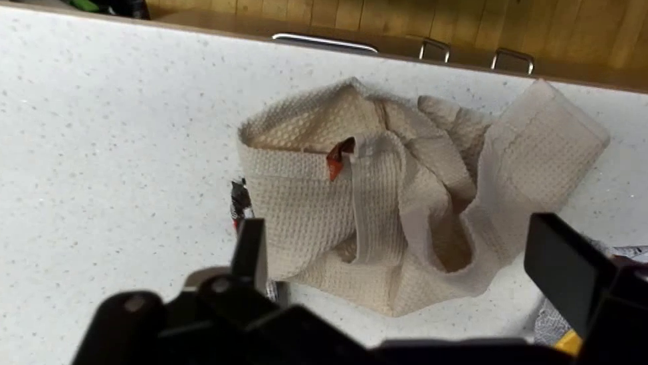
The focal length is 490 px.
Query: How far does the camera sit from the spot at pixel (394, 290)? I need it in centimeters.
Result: ~38.0 centimeters
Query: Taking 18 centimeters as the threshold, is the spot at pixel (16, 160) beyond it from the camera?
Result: yes
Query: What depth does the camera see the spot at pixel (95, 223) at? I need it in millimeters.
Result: ~358 millimeters
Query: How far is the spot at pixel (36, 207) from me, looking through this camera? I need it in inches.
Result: ~13.7 inches
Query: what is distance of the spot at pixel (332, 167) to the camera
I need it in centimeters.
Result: ~33.3 centimeters
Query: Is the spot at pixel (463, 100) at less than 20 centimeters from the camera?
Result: no
